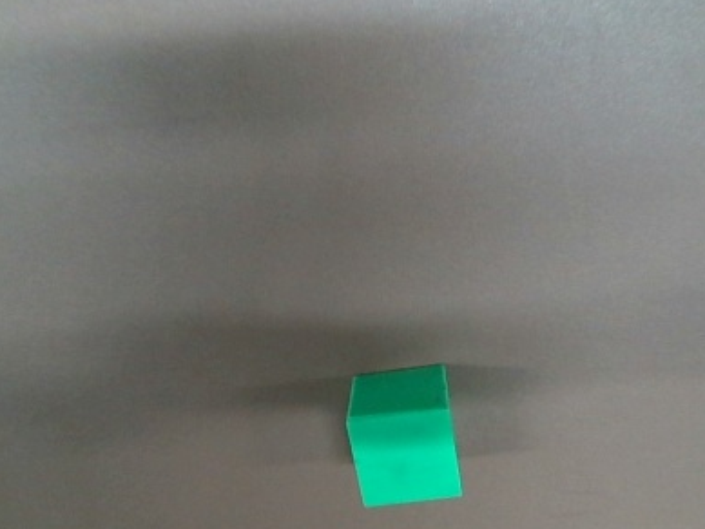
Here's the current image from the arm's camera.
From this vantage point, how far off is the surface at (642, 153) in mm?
Roughly 235 millimeters from the viewpoint.
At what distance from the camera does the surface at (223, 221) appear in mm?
Roughly 255 millimeters from the viewpoint.
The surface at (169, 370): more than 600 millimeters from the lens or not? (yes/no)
No.
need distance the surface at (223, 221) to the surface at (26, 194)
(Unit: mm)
roughly 73 millimeters
